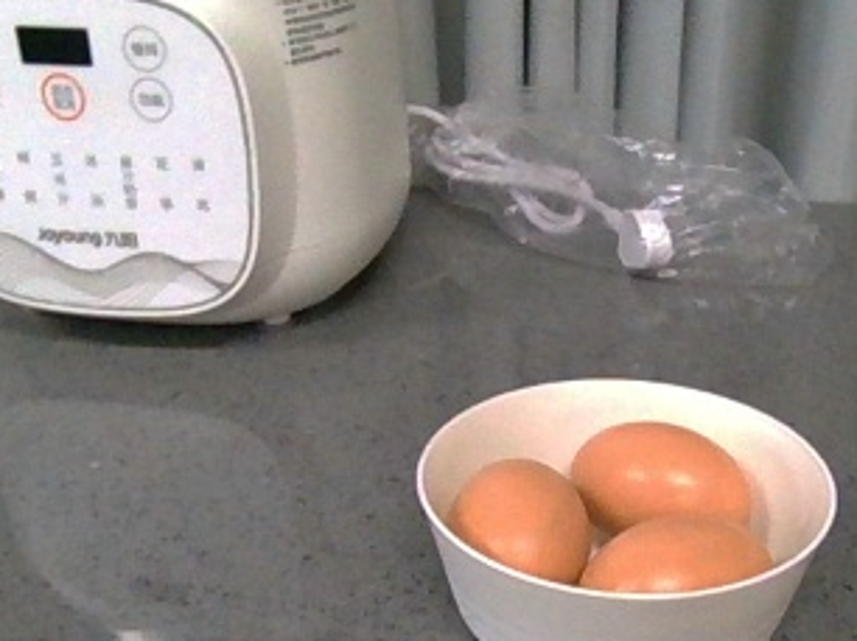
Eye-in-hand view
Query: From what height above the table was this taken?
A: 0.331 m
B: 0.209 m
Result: B
